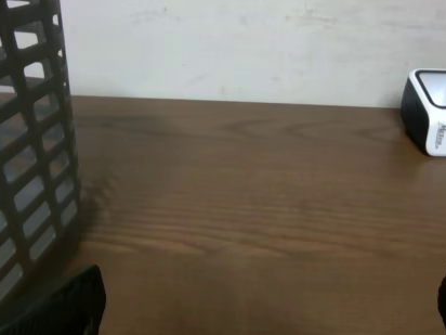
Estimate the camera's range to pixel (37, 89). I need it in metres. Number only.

0.248

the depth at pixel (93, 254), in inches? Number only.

12.9

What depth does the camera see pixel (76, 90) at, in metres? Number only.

0.606

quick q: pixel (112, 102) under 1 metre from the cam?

Yes.

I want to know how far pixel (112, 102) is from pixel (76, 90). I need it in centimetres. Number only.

6.4

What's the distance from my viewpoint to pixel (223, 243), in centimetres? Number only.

33.2

